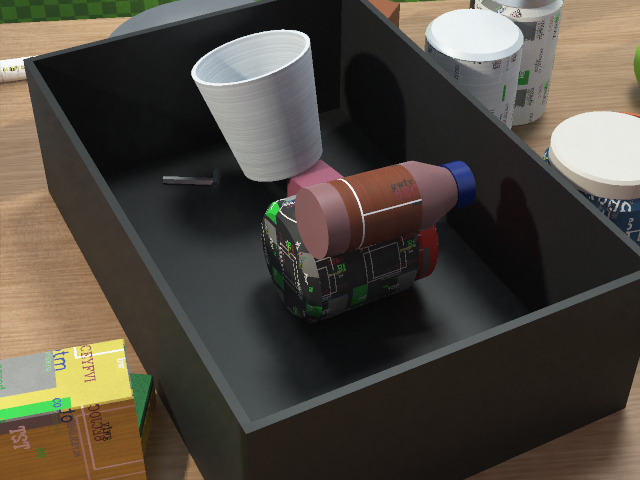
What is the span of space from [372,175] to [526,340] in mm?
146

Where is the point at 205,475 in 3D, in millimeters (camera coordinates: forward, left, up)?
(665, 68, -139)

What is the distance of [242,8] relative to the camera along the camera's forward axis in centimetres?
85.6

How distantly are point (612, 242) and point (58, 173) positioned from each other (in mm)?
392

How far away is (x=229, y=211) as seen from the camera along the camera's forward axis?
2.813ft

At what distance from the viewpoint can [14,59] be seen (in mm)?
988

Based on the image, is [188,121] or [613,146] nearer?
[613,146]

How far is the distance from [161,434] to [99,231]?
0.14 m

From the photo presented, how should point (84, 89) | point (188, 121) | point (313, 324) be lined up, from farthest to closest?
point (188, 121)
point (84, 89)
point (313, 324)

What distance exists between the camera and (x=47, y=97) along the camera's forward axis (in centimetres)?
76.4

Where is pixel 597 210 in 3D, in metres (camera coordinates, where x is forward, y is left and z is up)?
(0.677, -0.167, 0.018)

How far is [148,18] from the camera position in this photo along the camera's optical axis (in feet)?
3.44

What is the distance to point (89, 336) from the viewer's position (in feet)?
2.50

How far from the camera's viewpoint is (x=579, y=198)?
685 mm

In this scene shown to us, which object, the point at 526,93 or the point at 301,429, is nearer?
the point at 301,429

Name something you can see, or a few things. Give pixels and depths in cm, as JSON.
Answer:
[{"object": "hex key", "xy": [194, 180], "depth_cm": 87.7}]

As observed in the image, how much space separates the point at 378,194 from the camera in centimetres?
68.3

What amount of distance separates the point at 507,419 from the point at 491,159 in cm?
19.1
